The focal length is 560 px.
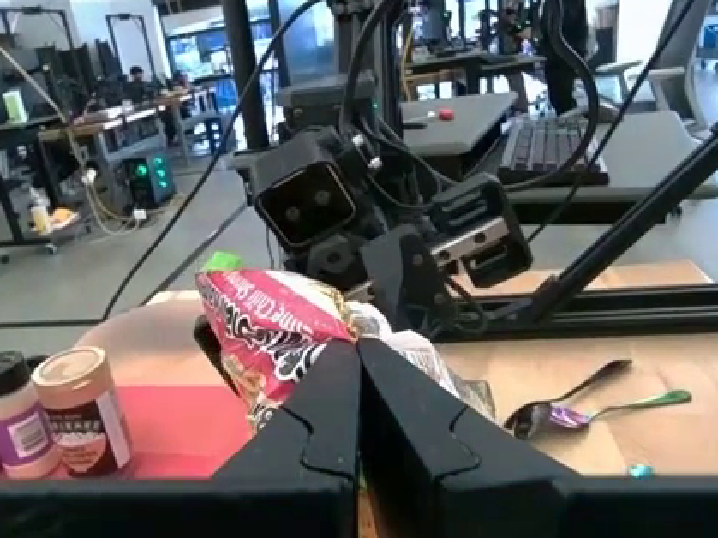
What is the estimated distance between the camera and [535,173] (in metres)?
0.857

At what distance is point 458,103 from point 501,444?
1.297 m

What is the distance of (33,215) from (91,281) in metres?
1.118

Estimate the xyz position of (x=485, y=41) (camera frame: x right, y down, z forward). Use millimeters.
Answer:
(845, -1533, 3819)

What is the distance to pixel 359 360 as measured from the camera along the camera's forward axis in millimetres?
95

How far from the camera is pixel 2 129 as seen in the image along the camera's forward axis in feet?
11.699

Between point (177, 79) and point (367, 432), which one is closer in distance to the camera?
point (367, 432)

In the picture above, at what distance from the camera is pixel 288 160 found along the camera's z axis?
29.5cm

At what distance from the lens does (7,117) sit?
3.759m

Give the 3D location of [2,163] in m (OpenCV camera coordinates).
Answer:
(-2.661, -0.788, 3.848)

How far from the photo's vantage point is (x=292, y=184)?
0.948 feet

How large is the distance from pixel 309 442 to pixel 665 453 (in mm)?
462

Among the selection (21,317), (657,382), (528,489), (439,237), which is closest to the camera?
(528,489)

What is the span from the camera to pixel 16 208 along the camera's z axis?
402.7cm

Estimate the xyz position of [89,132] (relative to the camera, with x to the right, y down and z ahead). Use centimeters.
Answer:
(-211.2, -107.1, 412.7)

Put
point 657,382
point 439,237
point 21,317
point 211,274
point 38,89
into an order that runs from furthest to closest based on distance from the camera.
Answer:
1. point 38,89
2. point 21,317
3. point 657,382
4. point 439,237
5. point 211,274

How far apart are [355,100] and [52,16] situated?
18.649 ft

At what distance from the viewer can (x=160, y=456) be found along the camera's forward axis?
486mm

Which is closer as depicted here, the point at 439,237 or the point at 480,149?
the point at 439,237

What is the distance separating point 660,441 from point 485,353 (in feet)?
0.582

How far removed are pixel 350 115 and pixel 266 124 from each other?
0.782m

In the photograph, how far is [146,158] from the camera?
457.7 centimetres

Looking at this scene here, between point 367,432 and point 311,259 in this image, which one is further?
point 311,259
